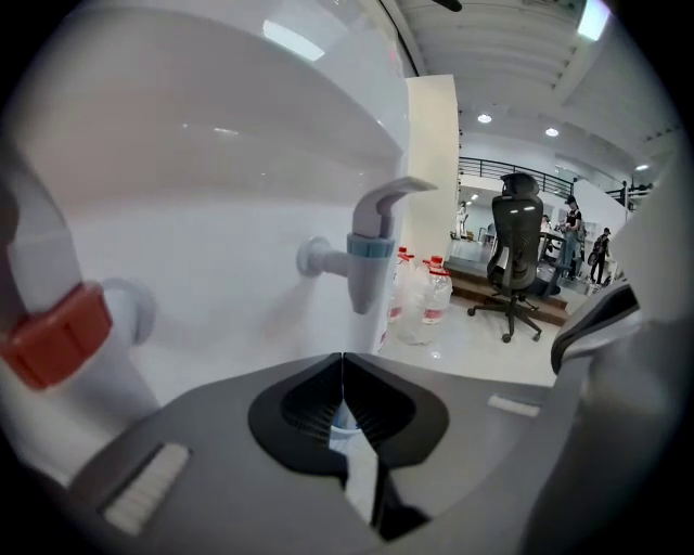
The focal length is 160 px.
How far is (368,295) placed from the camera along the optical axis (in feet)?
0.301

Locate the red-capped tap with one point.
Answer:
(61, 332)

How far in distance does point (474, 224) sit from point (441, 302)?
269.68 inches

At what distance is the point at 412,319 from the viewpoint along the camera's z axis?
34.52 inches

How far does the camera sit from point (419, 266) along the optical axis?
90.9 centimetres

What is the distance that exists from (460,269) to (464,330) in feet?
3.218

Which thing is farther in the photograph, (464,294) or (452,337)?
(464,294)

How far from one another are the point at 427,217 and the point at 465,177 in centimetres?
664.3

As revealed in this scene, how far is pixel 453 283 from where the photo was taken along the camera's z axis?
1.593 meters

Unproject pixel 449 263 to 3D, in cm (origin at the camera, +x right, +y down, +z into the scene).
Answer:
(132.2, -15.5, 185.5)

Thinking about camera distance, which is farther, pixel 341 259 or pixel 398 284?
pixel 398 284

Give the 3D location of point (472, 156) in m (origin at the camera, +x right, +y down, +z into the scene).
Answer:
(4.780, -4.489, 4.375)

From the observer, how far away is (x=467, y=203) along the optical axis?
525.7cm

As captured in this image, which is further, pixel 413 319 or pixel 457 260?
pixel 457 260

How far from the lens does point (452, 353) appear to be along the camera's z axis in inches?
32.17

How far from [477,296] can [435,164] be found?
1313 millimetres

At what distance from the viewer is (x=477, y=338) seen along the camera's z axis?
917 millimetres

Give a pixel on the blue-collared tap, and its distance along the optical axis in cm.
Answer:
(369,260), 8.1 cm

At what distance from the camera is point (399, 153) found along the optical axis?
0.108 meters
